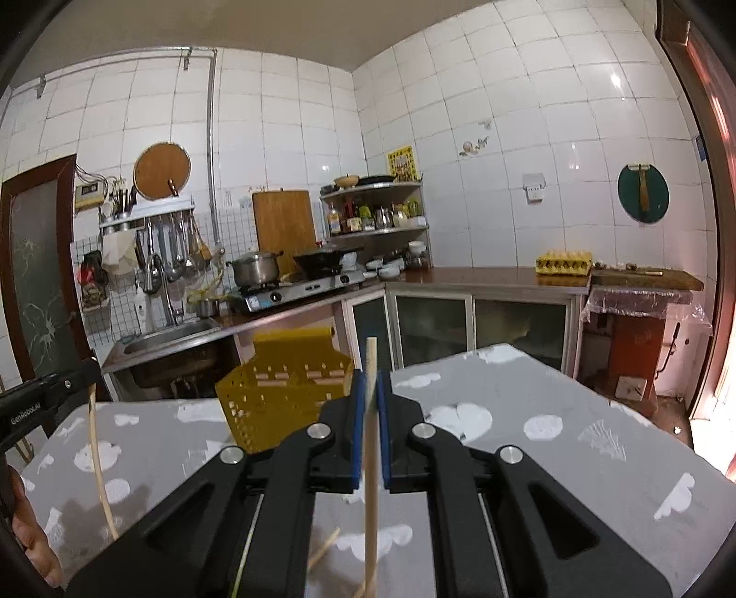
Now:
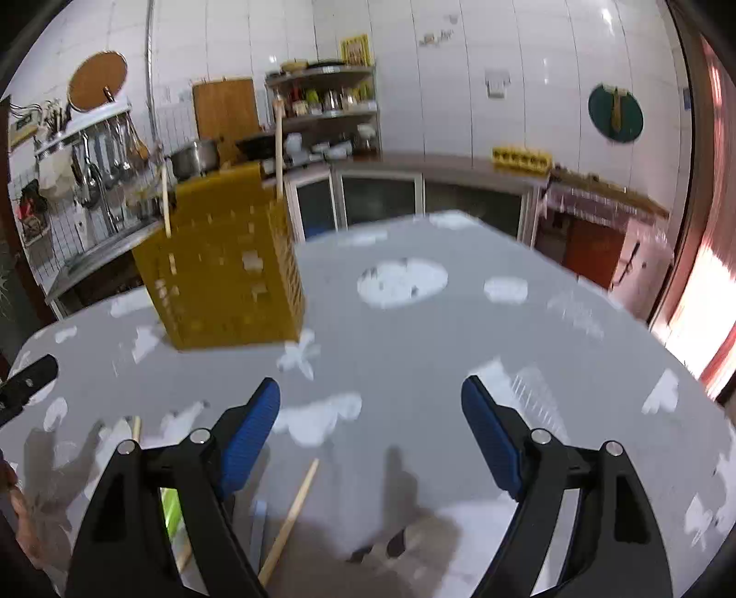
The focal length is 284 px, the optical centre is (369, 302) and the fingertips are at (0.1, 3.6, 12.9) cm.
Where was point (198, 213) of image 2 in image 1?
[274, 361]
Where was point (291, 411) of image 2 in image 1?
[354, 535]
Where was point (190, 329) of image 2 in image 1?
[258, 443]
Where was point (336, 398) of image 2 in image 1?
[392, 527]
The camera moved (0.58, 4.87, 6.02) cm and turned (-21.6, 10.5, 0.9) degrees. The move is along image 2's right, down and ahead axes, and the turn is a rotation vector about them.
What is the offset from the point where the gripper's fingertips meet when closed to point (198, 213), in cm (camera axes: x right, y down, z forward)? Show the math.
Match in image 1: (274, 361)
Lens distortion: too large to triangulate
Estimated depth ≈ 26.1 cm
Right of the camera ≈ -18.9 cm
Down from the camera ≈ -9.8 cm
Offset = (right, down, depth) − fingertips = (-18.9, -9.8, 26.1) − (0.1, 3.6, 12.9) = (-19.0, -13.4, 13.2) cm
Between the fingers? no
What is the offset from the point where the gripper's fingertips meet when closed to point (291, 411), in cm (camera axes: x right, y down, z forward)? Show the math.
Match in image 1: (354, 535)
Lens distortion: too large to triangulate
Estimated depth ≈ 20.4 cm
Right of the camera ≈ -6.0 cm
Down from the camera ≈ 8.5 cm
Offset = (right, down, depth) − fingertips = (-6.0, 8.5, 20.4) − (0.1, 3.6, 12.9) = (-6.1, 4.9, 7.5) cm
Between the fingers? no
